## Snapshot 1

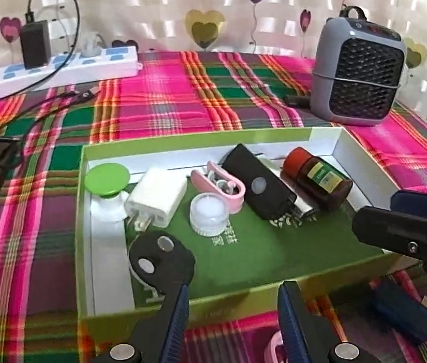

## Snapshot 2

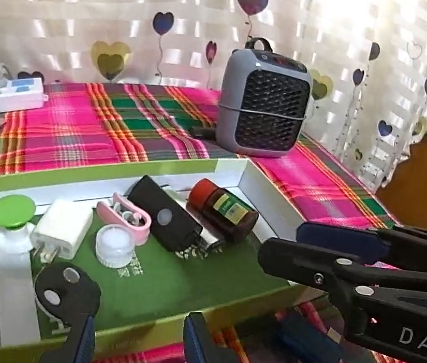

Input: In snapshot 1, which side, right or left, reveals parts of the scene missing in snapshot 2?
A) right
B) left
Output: B)
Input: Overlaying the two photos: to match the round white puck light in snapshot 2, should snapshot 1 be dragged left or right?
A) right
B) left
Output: B)
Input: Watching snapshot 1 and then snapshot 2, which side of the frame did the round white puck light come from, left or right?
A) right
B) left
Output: A)
